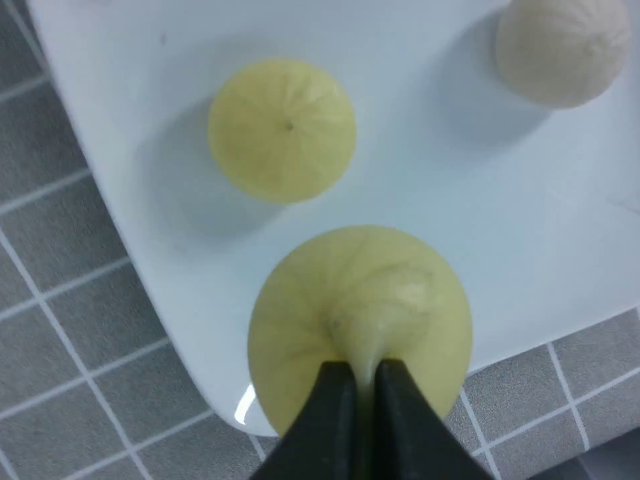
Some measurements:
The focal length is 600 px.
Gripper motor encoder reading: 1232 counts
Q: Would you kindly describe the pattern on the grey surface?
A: It has a grid of light lines that form squares and rectangles.
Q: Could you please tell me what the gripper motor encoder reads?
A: The gripper motor encoder reads 1232 counts.
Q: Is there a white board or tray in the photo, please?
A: Yes, there is a white board or tray in the photo.
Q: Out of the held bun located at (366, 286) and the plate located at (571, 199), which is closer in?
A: the held bun
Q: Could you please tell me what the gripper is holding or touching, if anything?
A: The gripper is pinching a round, pale yellow object that looks like a bun.
